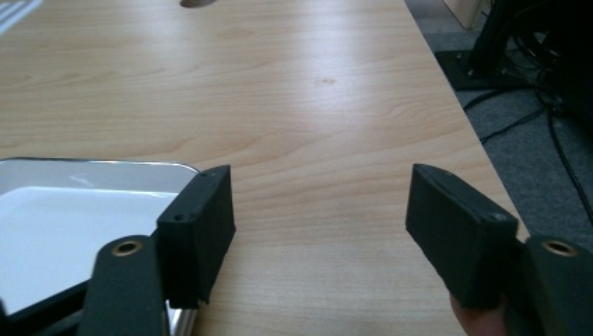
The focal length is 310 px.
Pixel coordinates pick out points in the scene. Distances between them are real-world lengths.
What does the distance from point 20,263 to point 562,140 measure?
4.754 ft

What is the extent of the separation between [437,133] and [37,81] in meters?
0.357

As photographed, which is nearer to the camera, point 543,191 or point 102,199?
point 102,199

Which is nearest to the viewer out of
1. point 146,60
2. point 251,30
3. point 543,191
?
point 146,60

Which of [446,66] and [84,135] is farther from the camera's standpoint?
[446,66]

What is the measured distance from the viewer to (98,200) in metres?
0.183

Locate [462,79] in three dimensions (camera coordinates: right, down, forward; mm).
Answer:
(723, -385, 1314)

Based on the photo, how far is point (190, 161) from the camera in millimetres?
206

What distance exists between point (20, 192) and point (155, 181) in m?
0.096

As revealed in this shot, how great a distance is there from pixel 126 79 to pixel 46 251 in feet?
0.564

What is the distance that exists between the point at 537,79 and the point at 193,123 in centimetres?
152.9

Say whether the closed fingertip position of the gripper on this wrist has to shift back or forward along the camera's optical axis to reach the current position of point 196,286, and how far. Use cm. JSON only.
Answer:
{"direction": "back", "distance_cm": 4.1}

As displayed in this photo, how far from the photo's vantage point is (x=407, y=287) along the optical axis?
0.144 metres

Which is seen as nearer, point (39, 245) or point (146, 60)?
point (39, 245)

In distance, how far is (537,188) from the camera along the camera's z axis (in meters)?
0.970

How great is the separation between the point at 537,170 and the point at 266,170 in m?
1.166

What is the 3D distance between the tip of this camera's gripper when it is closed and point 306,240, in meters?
0.061

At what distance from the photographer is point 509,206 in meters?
0.167

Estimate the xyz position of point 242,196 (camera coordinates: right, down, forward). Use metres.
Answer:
(-0.032, 0.018, 0.185)

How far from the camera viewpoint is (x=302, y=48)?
0.292 m

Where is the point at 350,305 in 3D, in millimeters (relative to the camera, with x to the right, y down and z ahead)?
(25, 64, 140)

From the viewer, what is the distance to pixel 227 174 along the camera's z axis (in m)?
0.093

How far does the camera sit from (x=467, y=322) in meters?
0.078

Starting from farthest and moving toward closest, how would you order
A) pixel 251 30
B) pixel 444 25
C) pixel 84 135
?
pixel 444 25
pixel 251 30
pixel 84 135

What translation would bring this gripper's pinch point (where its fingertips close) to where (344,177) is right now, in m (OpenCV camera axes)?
(0.021, -0.001, 0.076)

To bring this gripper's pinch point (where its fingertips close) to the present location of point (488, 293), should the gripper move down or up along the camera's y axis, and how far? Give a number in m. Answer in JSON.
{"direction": "down", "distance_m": 0.023}

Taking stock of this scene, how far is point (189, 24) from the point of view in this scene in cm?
34.4
